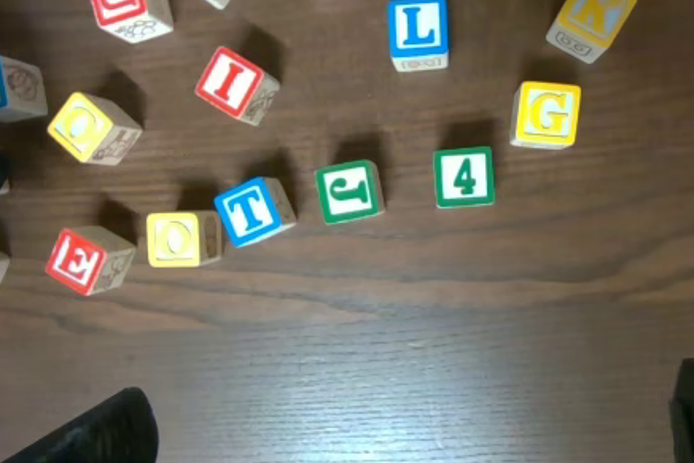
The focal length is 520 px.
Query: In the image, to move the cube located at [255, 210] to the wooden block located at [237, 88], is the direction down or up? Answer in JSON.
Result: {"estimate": "up"}
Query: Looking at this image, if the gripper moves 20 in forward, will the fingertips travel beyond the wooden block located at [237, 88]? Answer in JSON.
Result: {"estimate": true}
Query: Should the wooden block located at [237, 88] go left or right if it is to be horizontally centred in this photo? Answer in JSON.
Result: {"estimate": "right"}
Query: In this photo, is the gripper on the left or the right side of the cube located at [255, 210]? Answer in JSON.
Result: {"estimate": "right"}
